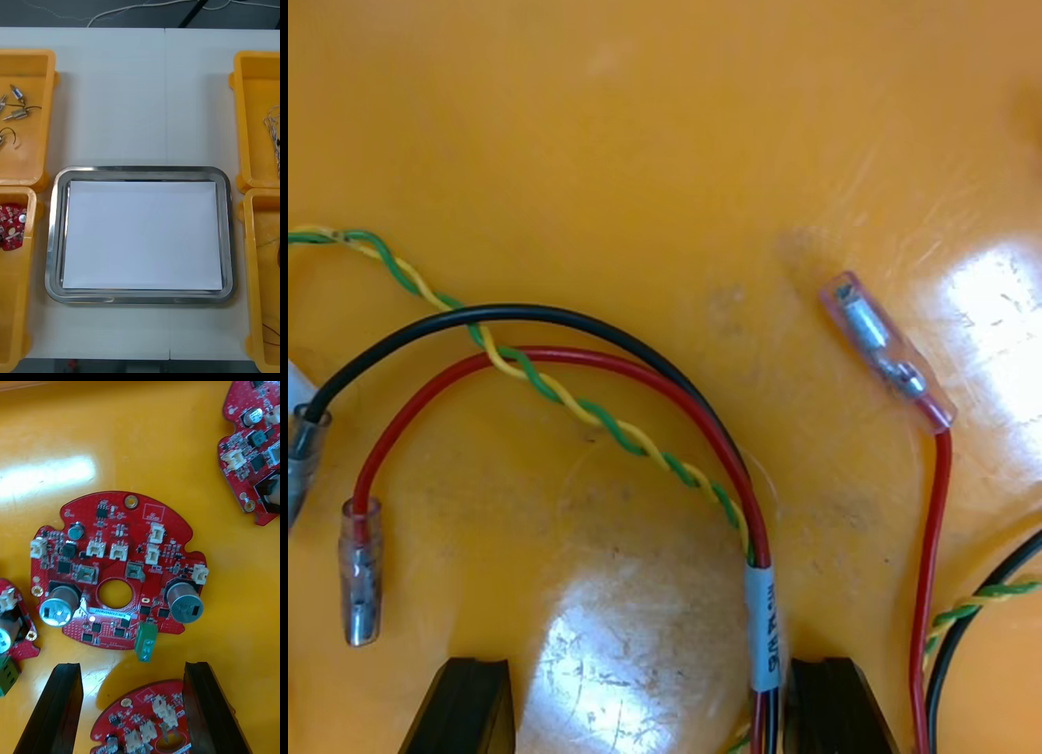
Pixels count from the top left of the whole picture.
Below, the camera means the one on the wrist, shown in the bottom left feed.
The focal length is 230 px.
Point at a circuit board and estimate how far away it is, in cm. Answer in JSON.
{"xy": [116, 573], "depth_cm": 12.0}
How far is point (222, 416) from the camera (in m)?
0.107
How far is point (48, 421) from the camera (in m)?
0.112
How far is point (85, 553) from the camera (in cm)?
11.4
